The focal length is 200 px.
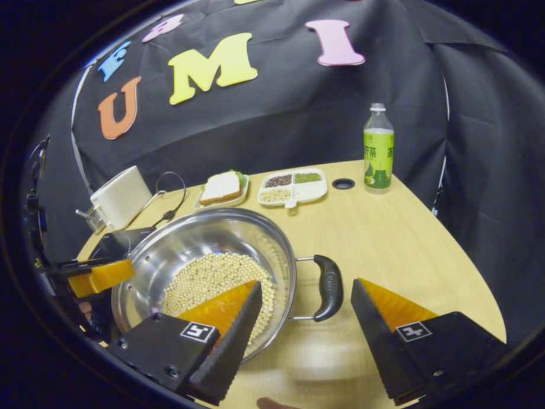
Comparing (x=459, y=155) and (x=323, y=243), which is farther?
(x=459, y=155)

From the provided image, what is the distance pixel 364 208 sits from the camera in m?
0.339

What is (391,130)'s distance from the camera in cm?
29.5

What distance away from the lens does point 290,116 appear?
61.8 cm

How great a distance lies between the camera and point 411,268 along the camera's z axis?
194mm

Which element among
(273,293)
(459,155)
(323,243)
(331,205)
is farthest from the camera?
(459,155)

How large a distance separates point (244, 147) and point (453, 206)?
3.017 ft

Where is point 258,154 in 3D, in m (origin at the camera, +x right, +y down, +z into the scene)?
(-0.056, -0.216, 0.704)

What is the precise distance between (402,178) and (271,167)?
0.552 meters

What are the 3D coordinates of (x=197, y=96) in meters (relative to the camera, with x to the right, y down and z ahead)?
(-0.313, -0.471, 0.591)

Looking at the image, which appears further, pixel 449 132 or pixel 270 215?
pixel 449 132

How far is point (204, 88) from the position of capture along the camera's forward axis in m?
0.575

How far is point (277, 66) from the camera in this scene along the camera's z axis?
20.45 inches

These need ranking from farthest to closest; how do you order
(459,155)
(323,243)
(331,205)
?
(459,155) → (331,205) → (323,243)

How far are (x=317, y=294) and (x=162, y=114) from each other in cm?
87.8

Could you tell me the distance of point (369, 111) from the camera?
1.853ft

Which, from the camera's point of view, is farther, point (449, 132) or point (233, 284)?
point (449, 132)

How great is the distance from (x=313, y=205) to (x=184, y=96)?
0.701 meters

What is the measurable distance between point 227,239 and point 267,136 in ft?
1.656

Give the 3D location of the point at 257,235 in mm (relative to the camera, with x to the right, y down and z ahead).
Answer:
(-22, 49, 261)

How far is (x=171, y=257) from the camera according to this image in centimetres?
28.9

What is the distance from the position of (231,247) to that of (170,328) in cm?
23.5

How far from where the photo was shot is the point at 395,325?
2.49 inches
